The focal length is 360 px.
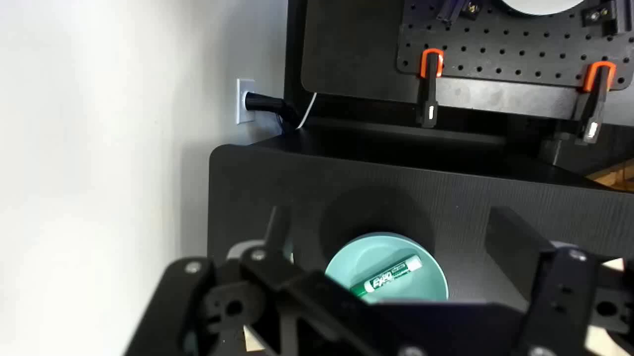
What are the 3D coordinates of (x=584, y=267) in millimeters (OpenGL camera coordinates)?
(79, -26, -109)

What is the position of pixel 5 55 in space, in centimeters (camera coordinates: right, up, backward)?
(-32.5, 12.9, -37.6)

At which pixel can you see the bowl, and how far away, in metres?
[363,253], 0.556 metres

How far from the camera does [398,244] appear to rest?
54.0 cm

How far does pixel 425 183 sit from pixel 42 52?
505 mm

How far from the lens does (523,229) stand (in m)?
0.134

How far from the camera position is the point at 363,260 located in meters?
0.560

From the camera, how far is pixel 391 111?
4.025ft

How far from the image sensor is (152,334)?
0.268ft

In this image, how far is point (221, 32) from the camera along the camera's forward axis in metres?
0.816

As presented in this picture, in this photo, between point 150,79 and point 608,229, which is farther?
point 150,79

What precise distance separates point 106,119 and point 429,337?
0.557 metres

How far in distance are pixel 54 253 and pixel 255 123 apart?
2.198 feet

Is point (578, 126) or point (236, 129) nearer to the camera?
point (578, 126)

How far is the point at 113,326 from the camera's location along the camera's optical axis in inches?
22.58

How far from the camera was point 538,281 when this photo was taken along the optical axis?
12.3cm

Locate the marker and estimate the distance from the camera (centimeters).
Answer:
(389, 277), 51.9 centimeters

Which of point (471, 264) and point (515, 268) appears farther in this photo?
point (471, 264)

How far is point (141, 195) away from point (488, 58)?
563 mm
